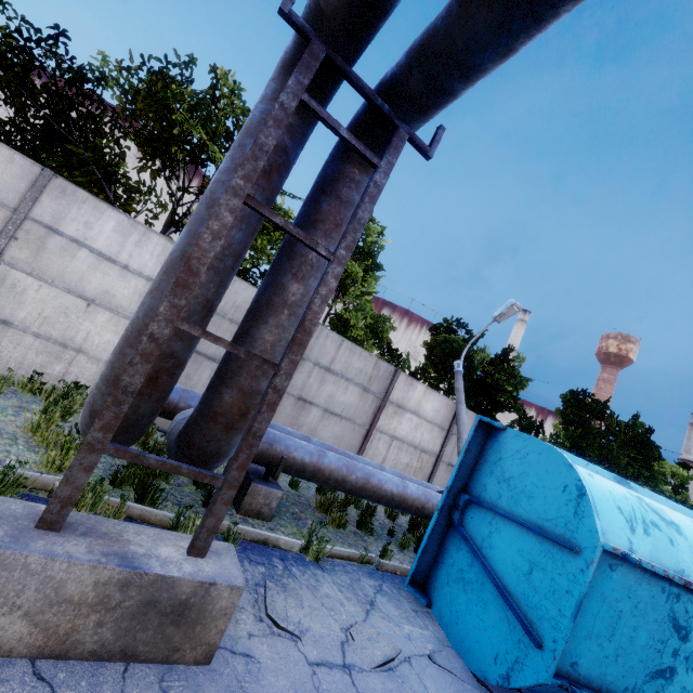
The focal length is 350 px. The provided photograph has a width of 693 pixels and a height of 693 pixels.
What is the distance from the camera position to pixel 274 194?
3428mm

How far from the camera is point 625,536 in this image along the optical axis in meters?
3.50

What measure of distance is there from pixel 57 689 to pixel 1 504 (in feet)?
3.83

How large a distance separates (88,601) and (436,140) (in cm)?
470

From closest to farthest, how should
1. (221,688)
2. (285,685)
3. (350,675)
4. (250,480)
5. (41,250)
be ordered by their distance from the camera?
(221,688), (285,685), (350,675), (250,480), (41,250)

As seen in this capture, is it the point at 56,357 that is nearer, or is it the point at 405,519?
the point at 56,357

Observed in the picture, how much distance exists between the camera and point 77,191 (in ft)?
21.4

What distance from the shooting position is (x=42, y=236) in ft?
20.8

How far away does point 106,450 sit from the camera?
2.39m

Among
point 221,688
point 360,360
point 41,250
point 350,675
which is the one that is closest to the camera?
point 221,688

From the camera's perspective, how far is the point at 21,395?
233 inches

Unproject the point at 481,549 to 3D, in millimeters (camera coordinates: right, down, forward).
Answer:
(1772, 2669, 4555)

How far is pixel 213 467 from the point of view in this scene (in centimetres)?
349

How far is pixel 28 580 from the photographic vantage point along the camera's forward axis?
204 cm

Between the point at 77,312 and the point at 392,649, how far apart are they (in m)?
7.43

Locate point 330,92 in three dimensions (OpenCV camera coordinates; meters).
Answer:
(-0.15, -2.47, 3.37)

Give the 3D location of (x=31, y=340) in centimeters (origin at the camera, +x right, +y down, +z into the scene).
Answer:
(-576, -11, 634)

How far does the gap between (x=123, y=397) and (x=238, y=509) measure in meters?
3.51

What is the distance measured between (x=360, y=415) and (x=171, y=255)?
7.26 m

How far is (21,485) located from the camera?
3.39 meters

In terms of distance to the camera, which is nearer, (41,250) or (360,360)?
(41,250)

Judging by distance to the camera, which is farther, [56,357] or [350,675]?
[56,357]

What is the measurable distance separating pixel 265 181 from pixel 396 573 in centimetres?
606
